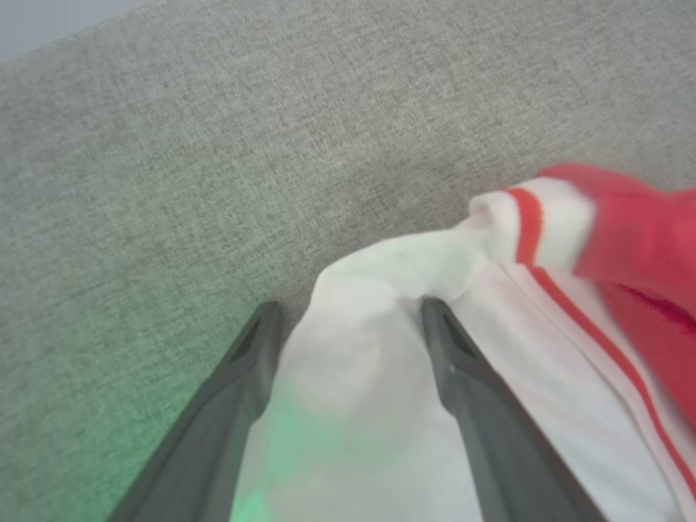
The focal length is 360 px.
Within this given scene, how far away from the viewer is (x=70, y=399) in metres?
0.103

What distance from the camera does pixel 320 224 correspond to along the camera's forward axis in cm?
11.6

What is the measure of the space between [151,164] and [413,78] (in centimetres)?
9.2

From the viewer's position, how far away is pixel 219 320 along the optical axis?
10.9 cm

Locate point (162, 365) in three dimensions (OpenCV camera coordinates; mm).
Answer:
(-55, 31, 106)

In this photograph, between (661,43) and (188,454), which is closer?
(188,454)

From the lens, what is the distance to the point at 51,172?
0.109 meters

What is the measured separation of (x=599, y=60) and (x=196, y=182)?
15.5cm

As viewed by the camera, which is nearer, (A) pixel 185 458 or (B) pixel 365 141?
(A) pixel 185 458

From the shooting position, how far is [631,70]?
0.131 m

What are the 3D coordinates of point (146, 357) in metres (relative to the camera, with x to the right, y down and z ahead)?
(-0.060, 0.029, 0.107)

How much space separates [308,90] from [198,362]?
0.094 metres

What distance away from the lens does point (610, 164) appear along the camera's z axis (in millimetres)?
123

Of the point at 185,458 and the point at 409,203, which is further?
the point at 409,203

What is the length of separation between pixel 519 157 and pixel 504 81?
0.095 feet

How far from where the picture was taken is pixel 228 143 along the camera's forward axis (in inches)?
4.54

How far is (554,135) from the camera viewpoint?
0.124 meters

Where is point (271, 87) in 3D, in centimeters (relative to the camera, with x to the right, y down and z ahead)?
(-2.6, -5.8, 11.8)

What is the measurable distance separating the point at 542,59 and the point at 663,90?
0.051 meters

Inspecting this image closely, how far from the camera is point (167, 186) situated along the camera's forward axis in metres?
0.112
